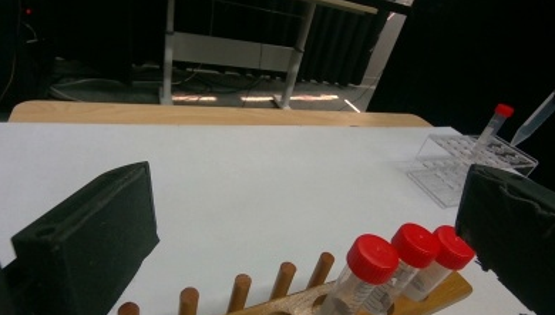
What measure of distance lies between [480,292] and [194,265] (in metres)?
0.29

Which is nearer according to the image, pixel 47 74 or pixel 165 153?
pixel 165 153

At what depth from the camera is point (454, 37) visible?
1.23m

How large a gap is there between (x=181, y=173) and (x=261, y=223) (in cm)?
11.0

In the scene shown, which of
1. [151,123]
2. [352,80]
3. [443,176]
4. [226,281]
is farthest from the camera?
[352,80]

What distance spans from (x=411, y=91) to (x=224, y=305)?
148.8cm

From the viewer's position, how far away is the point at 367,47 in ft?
8.70

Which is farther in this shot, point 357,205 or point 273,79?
point 273,79

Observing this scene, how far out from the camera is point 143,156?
0.36 meters

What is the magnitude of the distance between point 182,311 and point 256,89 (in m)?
2.17

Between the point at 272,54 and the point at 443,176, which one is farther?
the point at 272,54

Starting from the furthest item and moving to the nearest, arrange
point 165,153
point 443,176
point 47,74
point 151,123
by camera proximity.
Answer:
point 47,74
point 443,176
point 151,123
point 165,153

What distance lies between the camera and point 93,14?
4.944ft

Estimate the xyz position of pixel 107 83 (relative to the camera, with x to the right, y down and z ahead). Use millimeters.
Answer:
(-999, -435, 1810)

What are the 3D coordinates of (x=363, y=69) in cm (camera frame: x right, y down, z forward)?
(76.6, -78.6, 276.9)

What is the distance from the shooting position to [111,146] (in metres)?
0.36

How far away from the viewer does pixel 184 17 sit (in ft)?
6.14

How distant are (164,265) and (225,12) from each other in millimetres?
2006

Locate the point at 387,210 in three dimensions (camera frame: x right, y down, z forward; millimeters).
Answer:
(139, 67, 389)

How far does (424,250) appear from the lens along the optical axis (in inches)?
5.73

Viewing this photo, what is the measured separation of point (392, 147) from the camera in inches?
21.33

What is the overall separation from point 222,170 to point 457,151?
314 mm

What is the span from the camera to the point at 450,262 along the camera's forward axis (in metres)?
0.15
